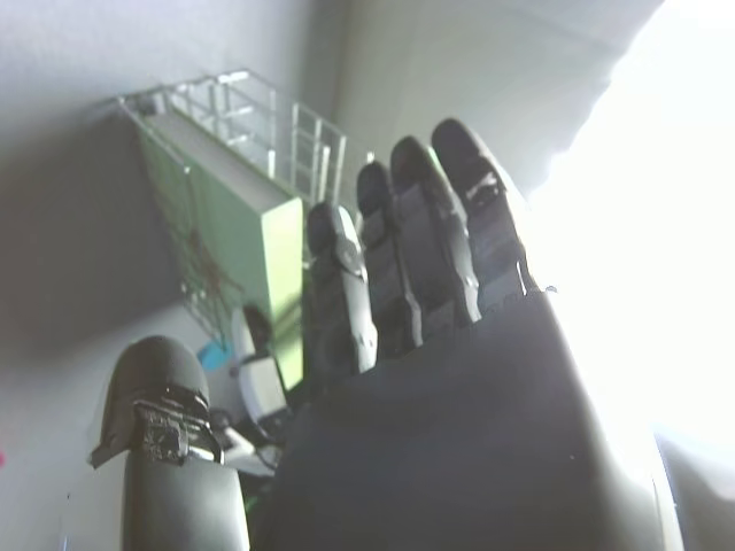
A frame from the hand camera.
The spot at (631, 79) vs the spot at (716, 317), which is nearer the lens?
The spot at (631, 79) is the nearer one.

Looking at this photo, what's the depth of the spot at (237, 145)?
Approximately 37.2 cm.

Could you figure out which of the spot at (175, 125) and the spot at (244, 99) is farther away?
That's the spot at (244, 99).

